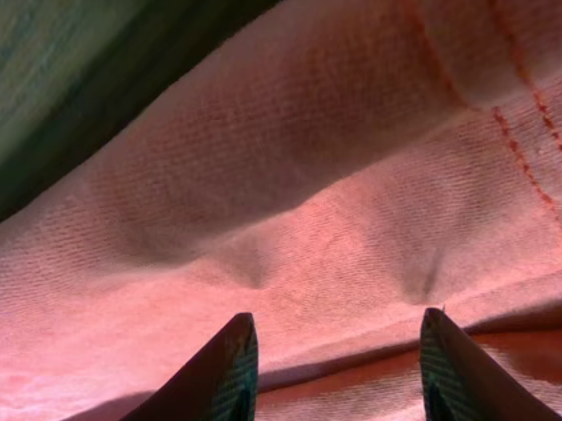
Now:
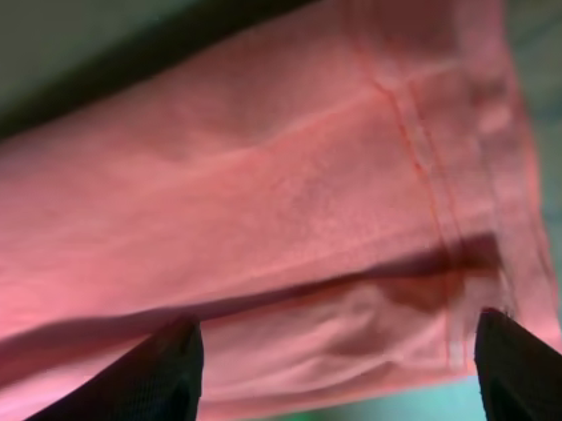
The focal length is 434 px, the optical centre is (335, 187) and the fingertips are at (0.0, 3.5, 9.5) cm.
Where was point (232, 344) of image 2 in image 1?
out of view
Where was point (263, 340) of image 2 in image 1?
[349, 417]
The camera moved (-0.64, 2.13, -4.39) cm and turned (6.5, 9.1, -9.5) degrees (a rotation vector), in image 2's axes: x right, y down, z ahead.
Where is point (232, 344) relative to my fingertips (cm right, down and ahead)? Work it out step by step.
In image 1: out of view, so can't triangulate
Depth ~ 16.3 cm
Right of the camera = (x - centre x) * depth / focal length = (232 - 335) * 16.3 / 434 = -3.9 cm
Down from the camera = (y - centre y) * depth / focal length = (344 - 187) * 16.3 / 434 = 5.9 cm
Offset = (right, down, depth) - fingertips = (-3.9, 5.9, 16.3) - (0.0, 3.5, 9.5) = (-3.9, 2.4, 6.8) cm
Would closing now pinch that exact spot? no
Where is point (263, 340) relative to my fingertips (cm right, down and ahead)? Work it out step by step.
In image 1: (349, 417)
Lens distortion: small
Without the rotation = (349, 417) rotated by (-6.5, -9.1, 9.5) degrees = (232, 482)
Disparity in y = 482 - 340 = 142 px
Pixels from centre = 482 - 187 = 295 px
Depth = (focal length * move down - pixels from centre * move ahead) / disparity = (434 * 2.13 - 295 * (-4.39)) / 142 = (924.42 - (-1295.05)) / 142 = 2219.47 / 142 = 15.6 cm
Right of the camera = (x - centre x) * depth / focal length = (263 - 335) * 15.6 / 434 = -2.6 cm
Down from the camera = (y - centre y) * depth / focal length = (340 - 187) * 15.6 / 434 = 5.5 cm
Offset = (right, down, depth) - fingertips = (-2.6, 5.5, 15.6) - (0.0, 3.5, 9.5) = (-2.6, 2.0, 6.1) cm
Would closing now pinch that exact spot? no
